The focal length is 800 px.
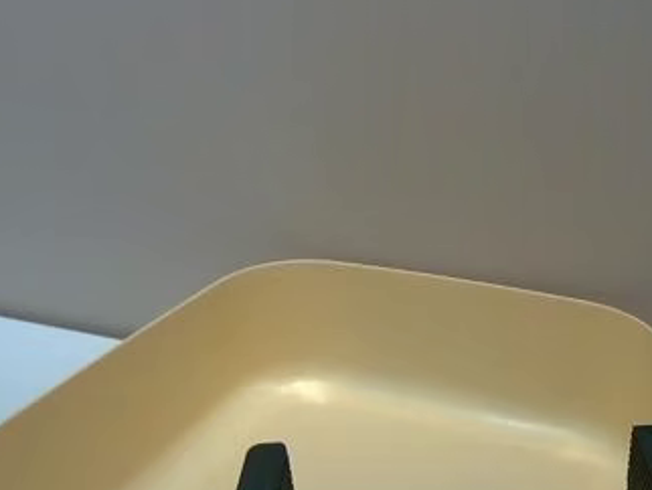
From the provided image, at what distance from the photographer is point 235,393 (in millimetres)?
458

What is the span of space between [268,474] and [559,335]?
0.270 m

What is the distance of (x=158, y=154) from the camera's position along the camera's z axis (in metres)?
0.502

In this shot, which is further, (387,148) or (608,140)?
(387,148)

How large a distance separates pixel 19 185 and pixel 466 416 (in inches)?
13.24

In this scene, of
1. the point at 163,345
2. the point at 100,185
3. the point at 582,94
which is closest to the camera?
the point at 582,94

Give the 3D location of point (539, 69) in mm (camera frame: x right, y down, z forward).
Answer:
(101, -83, 371)

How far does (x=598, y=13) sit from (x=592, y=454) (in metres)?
0.221

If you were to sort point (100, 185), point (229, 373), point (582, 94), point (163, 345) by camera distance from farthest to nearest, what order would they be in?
point (100, 185) → point (229, 373) → point (163, 345) → point (582, 94)

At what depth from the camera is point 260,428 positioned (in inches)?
17.83

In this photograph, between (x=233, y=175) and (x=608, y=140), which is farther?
(x=233, y=175)

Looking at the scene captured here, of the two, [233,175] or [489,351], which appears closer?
[489,351]

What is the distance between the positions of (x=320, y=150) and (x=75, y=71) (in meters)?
0.163

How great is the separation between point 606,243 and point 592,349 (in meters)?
0.055

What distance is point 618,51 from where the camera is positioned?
13.82 inches

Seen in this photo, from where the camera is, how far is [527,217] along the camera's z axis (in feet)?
1.327

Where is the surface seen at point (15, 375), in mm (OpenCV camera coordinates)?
(-205, 88, 560)

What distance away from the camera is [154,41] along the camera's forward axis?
0.469 meters

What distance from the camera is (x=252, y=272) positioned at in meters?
0.455

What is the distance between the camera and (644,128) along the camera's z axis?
1.176 ft

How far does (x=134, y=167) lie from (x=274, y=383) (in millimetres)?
160

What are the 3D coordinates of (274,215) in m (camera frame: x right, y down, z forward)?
(-0.029, -0.017, 0.481)

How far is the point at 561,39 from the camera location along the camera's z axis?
0.361 metres
